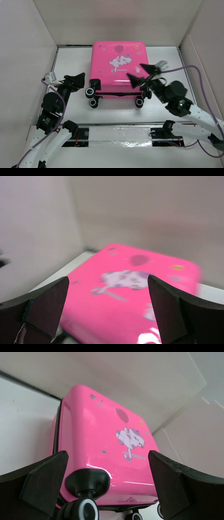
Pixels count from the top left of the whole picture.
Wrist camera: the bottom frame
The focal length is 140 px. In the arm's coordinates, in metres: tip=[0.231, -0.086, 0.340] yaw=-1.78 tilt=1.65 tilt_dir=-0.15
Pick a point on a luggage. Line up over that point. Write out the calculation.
Luggage: at (102, 432)
Where the gripper would land: (62, 491)
Error right in the image ≈ 0.067 m
Error up in the image ≈ 0.181 m
Image right, in the arm's axes = (cos(yaw), sin(yaw)) = (cos(-1.78), sin(-1.78)) = (-0.208, -0.978)
Image up, in the arm's axes = (-sin(yaw), cos(yaw)) = (0.978, -0.208)
Move = error right × image right + error up × image up = 0.067 × (-0.208, -0.978) + 0.181 × (0.978, -0.208) = (0.163, -0.103) m
Target = tip + move = (0.231, -0.086) + (0.163, -0.103) = (0.394, -0.189) m
Distance to move = √(0.163² + (-0.103)²) = 0.193 m
Lined up before the move (within 0.02 m)? 0.193 ≥ 0.02, so no
